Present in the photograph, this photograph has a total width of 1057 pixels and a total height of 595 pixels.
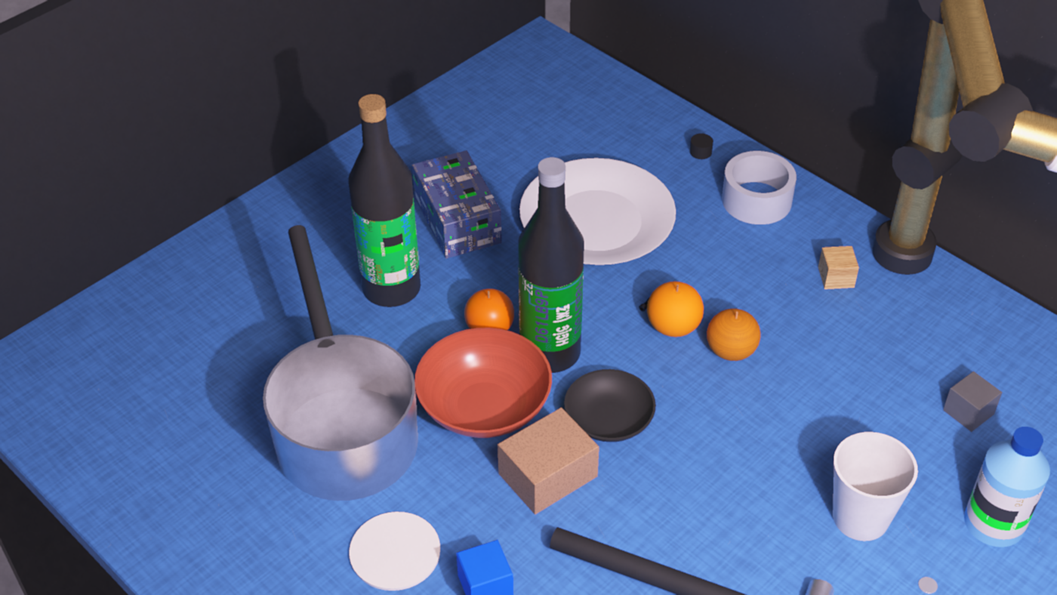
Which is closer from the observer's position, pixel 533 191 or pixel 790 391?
pixel 790 391

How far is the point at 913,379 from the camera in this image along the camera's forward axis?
68.43 inches

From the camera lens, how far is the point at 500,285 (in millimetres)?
1851

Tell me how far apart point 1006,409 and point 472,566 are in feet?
2.220

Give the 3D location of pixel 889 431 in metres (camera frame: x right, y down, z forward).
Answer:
(0.425, 0.158, 1.683)

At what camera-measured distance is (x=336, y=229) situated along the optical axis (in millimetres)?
1924

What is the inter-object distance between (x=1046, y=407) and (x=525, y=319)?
630 mm

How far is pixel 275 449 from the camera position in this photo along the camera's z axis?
5.388 ft

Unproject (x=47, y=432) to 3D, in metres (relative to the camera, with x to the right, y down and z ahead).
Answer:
(-0.567, 0.159, 1.688)

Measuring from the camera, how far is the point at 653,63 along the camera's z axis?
2.261 metres

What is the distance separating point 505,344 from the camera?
173.5cm

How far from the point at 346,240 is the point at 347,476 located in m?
0.427

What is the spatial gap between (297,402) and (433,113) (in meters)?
0.573

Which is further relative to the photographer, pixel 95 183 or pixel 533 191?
pixel 533 191

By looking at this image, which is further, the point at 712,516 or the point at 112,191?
the point at 112,191

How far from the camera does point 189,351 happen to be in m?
1.775

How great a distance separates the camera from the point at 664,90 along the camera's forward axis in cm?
212.6
